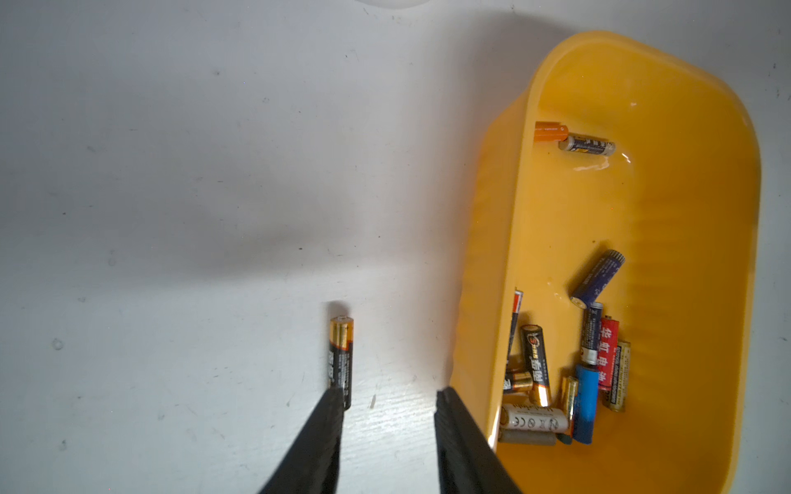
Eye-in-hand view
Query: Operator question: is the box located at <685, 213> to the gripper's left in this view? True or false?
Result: False.
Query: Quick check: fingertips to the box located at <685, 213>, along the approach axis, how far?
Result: 11.6 centimeters.
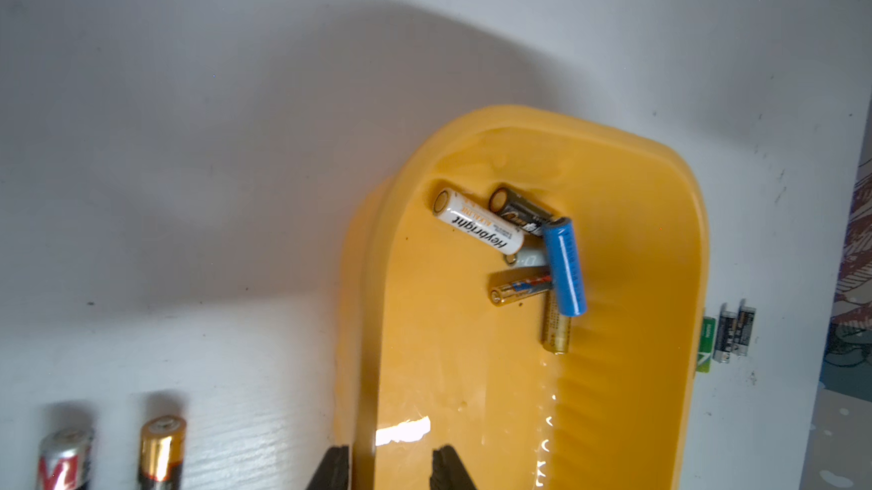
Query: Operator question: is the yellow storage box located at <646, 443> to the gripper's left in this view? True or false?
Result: False.
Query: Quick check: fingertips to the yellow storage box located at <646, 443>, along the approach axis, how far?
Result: 5.2 centimeters.
